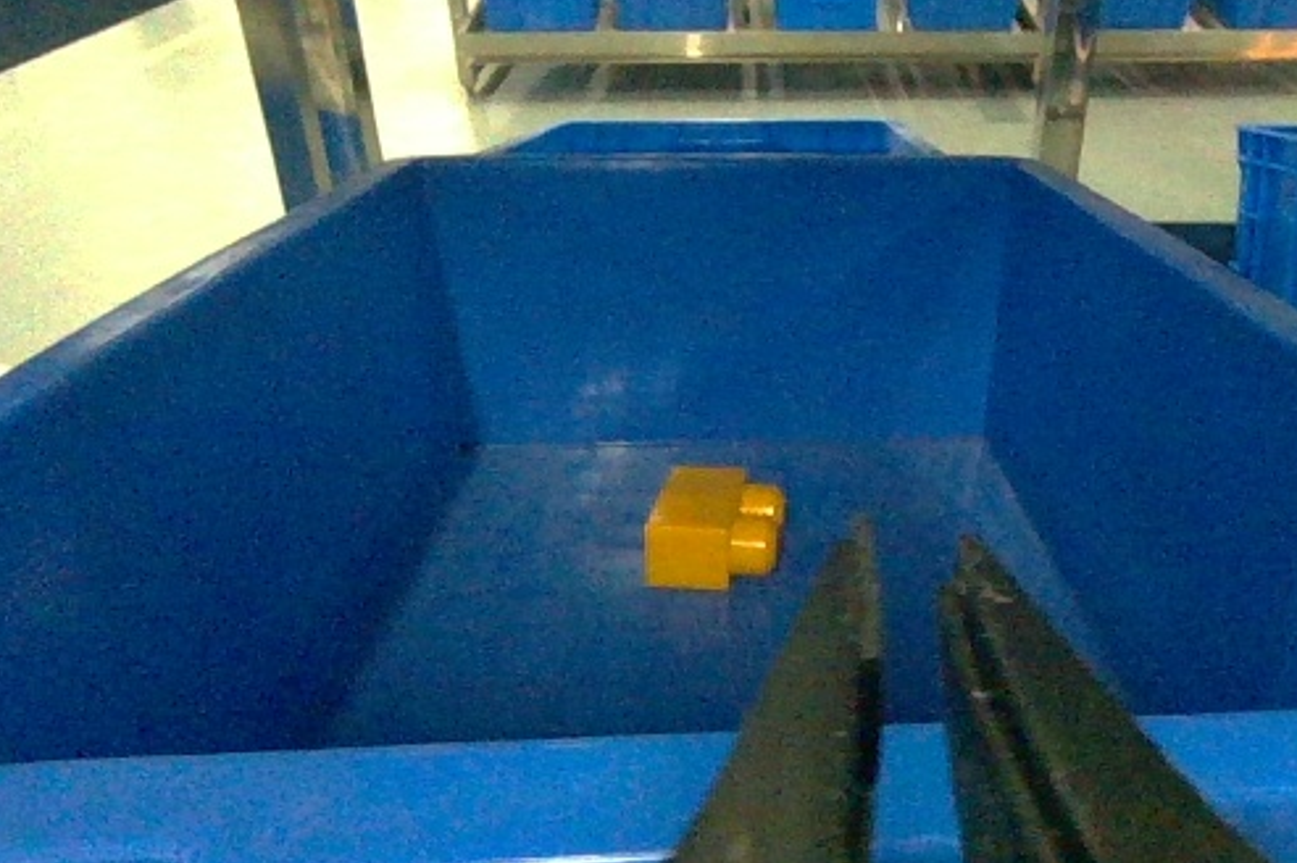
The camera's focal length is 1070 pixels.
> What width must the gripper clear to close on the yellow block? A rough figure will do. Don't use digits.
six centimetres
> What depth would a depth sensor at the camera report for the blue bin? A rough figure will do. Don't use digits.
thirteen centimetres
